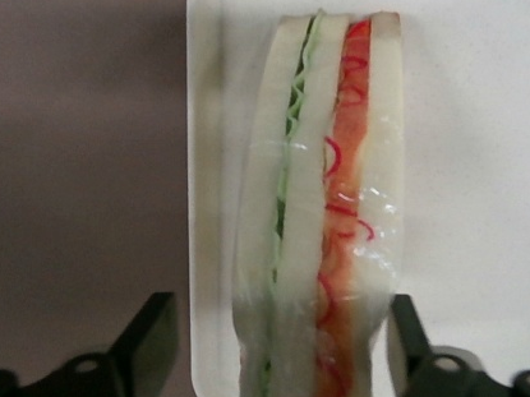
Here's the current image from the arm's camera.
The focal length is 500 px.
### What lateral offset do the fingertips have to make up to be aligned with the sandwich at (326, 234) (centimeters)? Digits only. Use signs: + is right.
1.3

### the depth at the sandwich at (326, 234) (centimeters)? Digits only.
13.8

